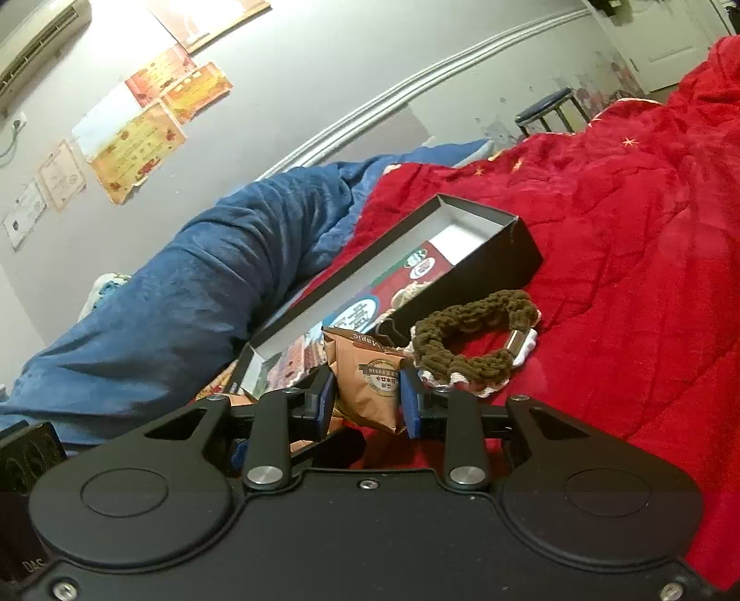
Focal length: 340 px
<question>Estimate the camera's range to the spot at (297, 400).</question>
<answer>96 millimetres.</answer>
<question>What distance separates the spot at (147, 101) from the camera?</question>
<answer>1028 millimetres.</answer>
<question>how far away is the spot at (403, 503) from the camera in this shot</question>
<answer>50 millimetres.</answer>
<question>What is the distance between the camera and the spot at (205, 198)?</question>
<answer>1146 millimetres.</answer>
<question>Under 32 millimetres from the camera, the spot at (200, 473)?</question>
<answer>No.</answer>
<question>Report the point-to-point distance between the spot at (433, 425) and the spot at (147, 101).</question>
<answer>1540 millimetres.</answer>
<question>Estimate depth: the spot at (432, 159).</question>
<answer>710 millimetres.</answer>
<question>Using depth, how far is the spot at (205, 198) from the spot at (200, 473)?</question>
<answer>1290 millimetres.</answer>
